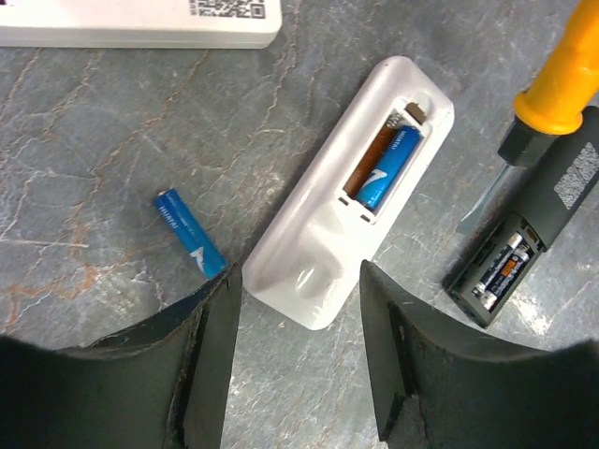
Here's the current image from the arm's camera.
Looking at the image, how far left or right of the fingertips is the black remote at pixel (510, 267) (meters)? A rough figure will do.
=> 0.12 meters right, roughly.
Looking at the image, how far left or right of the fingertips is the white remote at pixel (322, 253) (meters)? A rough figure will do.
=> 0.01 meters right, roughly.
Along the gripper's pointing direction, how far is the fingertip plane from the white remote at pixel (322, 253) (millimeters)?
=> Estimated 18 millimeters.
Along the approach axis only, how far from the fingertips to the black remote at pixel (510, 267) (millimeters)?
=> Approx. 37 millimeters.
